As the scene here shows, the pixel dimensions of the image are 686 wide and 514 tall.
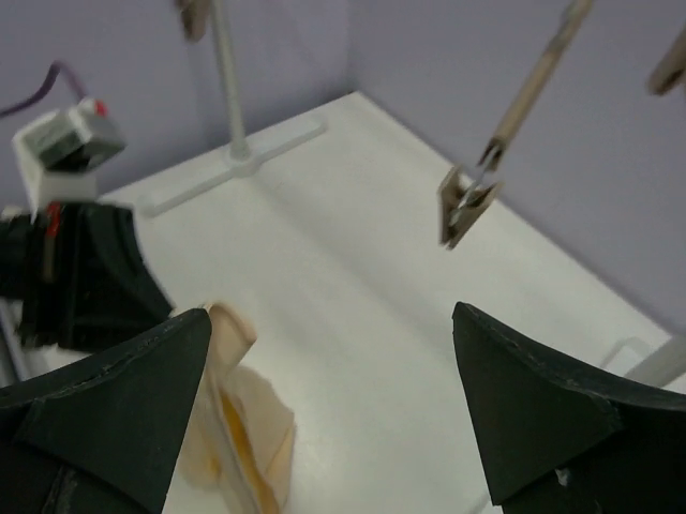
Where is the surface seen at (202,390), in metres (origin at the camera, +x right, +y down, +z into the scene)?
(-0.100, 0.091, 0.294)

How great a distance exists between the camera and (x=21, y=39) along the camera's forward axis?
523 mm

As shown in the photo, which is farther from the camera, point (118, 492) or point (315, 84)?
point (315, 84)

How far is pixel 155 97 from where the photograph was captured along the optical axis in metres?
0.67

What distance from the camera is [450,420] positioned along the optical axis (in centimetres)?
49.9

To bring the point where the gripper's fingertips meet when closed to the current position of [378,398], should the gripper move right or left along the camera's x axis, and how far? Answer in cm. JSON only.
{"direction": "right", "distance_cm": 4.6}

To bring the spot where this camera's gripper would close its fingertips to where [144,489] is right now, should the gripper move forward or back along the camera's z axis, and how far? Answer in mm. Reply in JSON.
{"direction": "back", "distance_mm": 48}

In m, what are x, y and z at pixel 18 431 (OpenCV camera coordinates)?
(-0.049, 0.026, 0.063)

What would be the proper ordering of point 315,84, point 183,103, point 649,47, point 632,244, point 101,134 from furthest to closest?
1. point 315,84
2. point 183,103
3. point 632,244
4. point 649,47
5. point 101,134

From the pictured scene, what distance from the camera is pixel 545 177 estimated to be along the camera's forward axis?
0.63 m

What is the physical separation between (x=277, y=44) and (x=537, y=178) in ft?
1.61

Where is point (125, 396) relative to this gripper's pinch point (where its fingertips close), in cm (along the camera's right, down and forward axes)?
(-4.3, 1.1, -5.6)

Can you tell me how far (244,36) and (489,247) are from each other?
523mm

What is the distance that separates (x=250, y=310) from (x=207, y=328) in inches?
17.26

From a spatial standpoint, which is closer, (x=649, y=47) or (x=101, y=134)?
(x=101, y=134)

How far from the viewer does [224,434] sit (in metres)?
0.32

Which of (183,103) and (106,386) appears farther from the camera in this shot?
(183,103)

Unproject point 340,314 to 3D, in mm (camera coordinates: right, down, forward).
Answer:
(-7, 74, 579)

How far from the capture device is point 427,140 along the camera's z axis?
2.650 feet

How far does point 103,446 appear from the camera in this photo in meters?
0.09

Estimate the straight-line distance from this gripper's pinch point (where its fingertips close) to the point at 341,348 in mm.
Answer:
412

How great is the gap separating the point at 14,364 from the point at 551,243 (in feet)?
2.50

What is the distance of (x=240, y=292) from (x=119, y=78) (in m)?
0.37

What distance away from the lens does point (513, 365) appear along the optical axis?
0.10 meters

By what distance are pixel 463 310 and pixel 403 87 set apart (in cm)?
73.9

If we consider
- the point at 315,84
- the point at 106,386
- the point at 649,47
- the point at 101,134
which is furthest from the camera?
the point at 315,84

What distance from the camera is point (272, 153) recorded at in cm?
75.3
